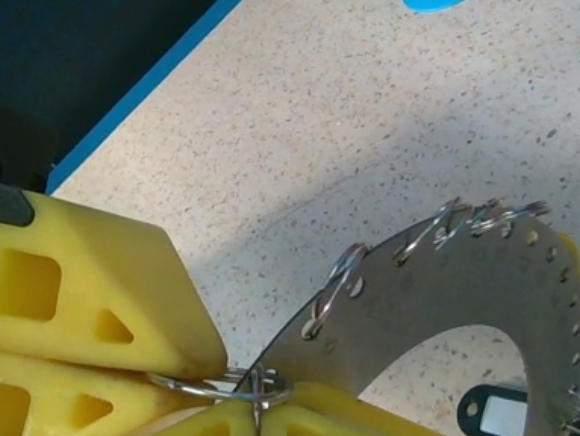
The distance from the camera to point (62, 155) is 65.7 cm.
Of point (215, 359) and the black-tagged key at (495, 415), nearest the camera position is point (215, 359).
Relative to the camera, point (218, 173) sits at a depth of 43.9 cm.
Point (21, 55) lies at roughly 58.9 cm from the camera.
Between point (462, 314) and point (547, 141), the nearer to the camera turns out to be point (462, 314).
